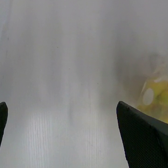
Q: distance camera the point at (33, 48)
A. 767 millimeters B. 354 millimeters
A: B
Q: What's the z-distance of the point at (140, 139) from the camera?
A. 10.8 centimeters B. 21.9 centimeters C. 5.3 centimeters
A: A
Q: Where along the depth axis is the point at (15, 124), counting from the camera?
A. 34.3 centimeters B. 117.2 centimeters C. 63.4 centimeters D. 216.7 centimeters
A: A
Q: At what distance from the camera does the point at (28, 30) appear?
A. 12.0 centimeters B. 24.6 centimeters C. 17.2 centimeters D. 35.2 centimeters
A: D
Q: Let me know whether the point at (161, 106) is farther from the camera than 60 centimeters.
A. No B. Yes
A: A
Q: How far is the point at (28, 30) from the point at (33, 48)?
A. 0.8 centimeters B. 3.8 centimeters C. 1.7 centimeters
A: B
